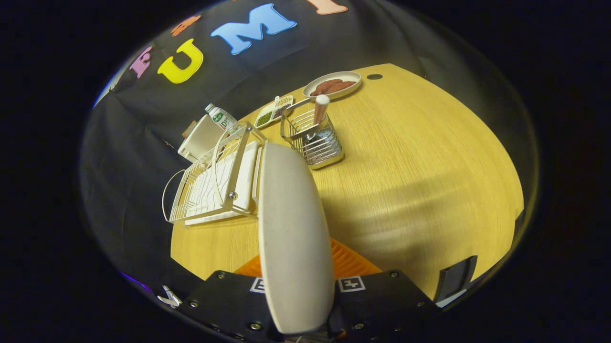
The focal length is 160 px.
Q1. Estimate the camera's range to the point at (362,116).
A1. 292 millimetres

Q2. Which is farther out, the point at (240,129) or the point at (242,80)?
A2. the point at (242,80)

Q3. Is the point at (380,196) at less than 350 millimetres from the camera?
A3. yes

Q4. What's the z-distance of the point at (217,110) from the camera?
A4. 409 millimetres

Q5. Does the point at (221,150) fall at a range of less than 1000 millimetres from the camera?
A5. yes

Q6. How far is the point at (384,255) from the point at (242,80)?
A6. 835 millimetres

